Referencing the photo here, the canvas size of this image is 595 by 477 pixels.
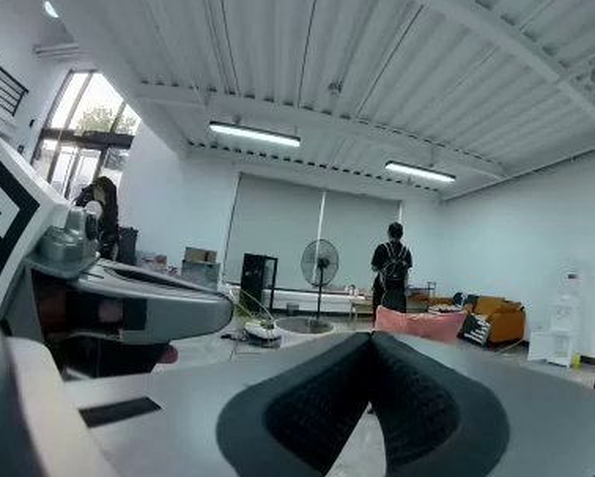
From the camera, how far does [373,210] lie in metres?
4.948

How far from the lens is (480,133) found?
7.369 ft

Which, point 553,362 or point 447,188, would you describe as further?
point 447,188

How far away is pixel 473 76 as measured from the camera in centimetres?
147.4

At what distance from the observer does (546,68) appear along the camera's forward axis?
867 mm

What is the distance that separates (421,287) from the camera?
472.2 centimetres

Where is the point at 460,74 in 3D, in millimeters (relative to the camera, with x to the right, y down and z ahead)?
(1383, -1500, 1514)

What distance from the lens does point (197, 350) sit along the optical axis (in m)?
2.649

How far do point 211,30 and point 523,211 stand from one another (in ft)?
15.103

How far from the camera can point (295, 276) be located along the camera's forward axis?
4.870 metres

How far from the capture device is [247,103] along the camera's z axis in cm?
275.4

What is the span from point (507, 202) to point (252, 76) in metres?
4.211

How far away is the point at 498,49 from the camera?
108.6cm

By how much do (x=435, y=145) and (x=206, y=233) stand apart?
4.305m

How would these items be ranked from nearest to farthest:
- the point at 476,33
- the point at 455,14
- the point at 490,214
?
the point at 455,14
the point at 476,33
the point at 490,214

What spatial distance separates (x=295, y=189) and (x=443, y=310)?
3.737m

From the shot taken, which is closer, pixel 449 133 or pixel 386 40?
pixel 386 40

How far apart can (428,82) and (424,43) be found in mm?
500

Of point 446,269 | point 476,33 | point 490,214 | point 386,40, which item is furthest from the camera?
point 446,269

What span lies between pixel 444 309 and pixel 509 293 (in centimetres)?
119.9

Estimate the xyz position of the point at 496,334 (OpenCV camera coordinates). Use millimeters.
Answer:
(2590, 1420, 2416)

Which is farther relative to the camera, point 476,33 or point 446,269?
point 446,269

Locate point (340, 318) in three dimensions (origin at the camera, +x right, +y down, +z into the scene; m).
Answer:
(0.749, 1.499, 4.319)
